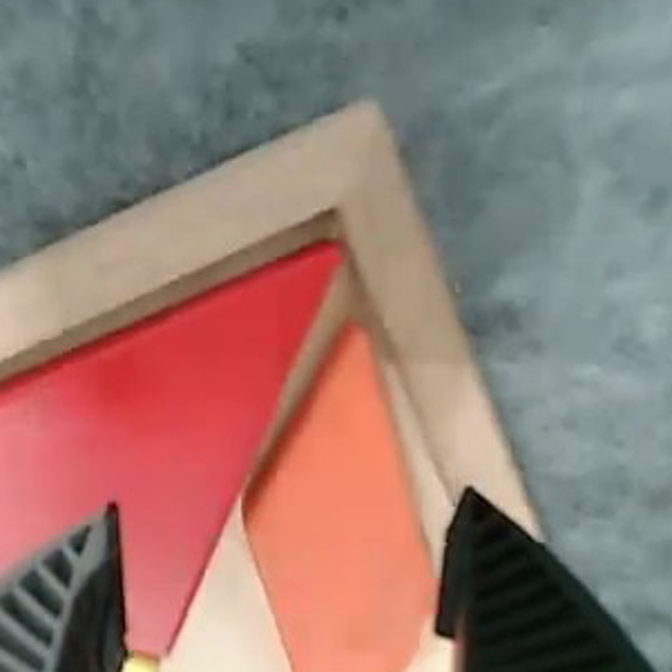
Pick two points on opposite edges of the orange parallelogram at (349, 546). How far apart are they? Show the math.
Actual span ~ 2.5 cm
Edge pixels: (260, 571), (422, 527)
Apparent span = sqrt((422 - 260)**2 + (571 - 527)**2) = 168 px
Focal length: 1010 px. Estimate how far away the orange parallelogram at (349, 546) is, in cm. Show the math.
Depth = focal length * actual span / apparent span = 1010 * 2.5 / 168 = 15.0 cm
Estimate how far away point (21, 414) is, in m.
0.14
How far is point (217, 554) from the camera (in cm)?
16.0
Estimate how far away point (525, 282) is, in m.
0.15
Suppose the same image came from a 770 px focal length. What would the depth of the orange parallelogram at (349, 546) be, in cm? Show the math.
Depth = focal length * actual span / apparent span = 770 * 2.5 / 168 = 11.5 cm
